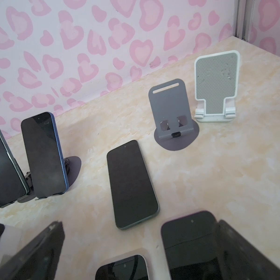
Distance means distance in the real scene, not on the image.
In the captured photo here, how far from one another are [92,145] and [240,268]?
0.344 m

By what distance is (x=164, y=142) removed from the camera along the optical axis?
0.305 meters

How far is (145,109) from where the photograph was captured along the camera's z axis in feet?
1.280

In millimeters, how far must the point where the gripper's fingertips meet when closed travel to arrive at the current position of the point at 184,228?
131

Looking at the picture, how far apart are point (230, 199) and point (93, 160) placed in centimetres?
25.9

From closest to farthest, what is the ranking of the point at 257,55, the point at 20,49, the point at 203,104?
1. the point at 203,104
2. the point at 257,55
3. the point at 20,49

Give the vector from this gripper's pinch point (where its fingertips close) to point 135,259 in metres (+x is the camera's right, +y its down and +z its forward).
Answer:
(-0.002, 0.088, 0.101)

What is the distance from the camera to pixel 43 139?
0.965 ft

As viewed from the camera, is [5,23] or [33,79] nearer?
[5,23]

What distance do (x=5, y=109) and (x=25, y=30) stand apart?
0.259 m

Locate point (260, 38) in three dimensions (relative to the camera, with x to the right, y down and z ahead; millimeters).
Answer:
(336, -266, 447)

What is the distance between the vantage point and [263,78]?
12.71 inches

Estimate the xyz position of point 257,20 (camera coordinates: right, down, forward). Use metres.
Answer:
(0.320, -0.304, 0.434)

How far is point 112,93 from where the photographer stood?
0.497 m

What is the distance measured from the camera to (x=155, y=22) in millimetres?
441

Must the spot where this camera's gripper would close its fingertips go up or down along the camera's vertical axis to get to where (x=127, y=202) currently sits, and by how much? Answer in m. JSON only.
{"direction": "down", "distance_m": 0.041}

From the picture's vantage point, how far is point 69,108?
0.560 m

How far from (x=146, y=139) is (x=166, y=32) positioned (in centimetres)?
32.8

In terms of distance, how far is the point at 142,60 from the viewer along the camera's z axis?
0.498 meters

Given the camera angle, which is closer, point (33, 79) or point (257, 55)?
point (257, 55)

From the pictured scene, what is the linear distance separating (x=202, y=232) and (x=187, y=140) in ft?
0.477

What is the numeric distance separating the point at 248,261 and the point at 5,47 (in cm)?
60.6

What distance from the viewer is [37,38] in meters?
0.416

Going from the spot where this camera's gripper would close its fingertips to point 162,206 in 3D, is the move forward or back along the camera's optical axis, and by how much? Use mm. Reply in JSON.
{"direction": "forward", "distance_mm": 139}

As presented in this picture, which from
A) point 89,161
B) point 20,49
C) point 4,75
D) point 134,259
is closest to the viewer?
point 134,259

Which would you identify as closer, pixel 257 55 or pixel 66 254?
pixel 66 254

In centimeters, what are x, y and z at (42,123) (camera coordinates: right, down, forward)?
(-18.6, -3.0, 29.4)
